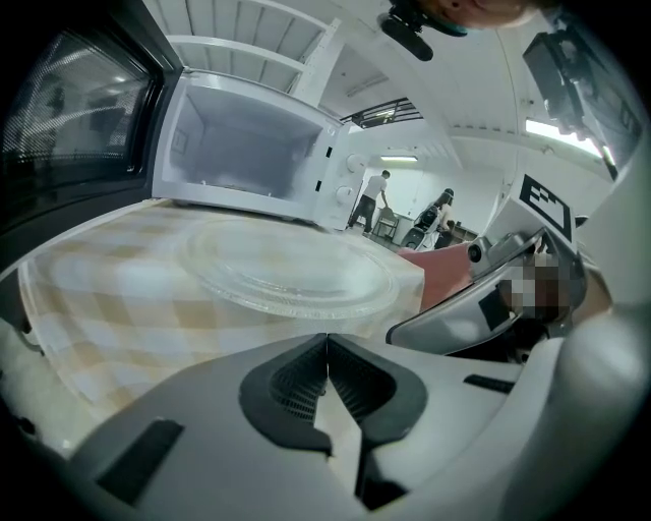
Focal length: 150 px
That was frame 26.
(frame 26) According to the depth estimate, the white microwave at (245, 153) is 15.8 in from the camera.
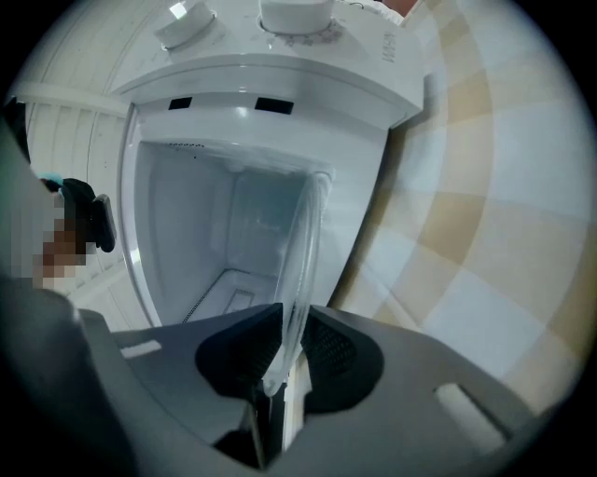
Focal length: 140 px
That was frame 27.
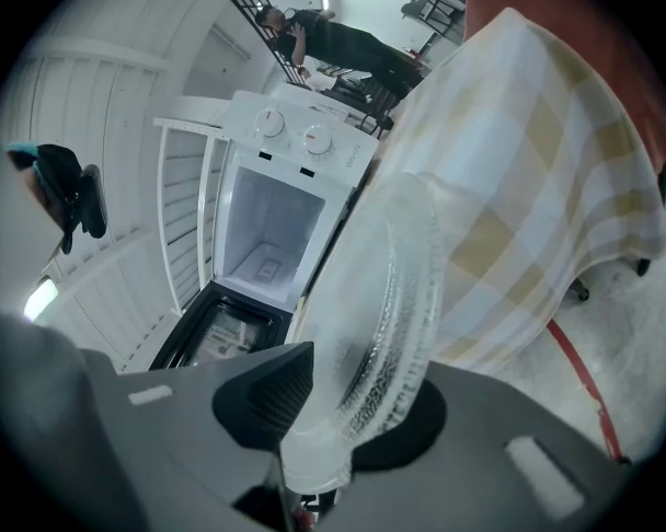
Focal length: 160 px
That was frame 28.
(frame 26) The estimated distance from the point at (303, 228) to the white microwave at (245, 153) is 13.6 in.
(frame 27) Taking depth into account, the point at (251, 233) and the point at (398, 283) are 13.7 in apart.
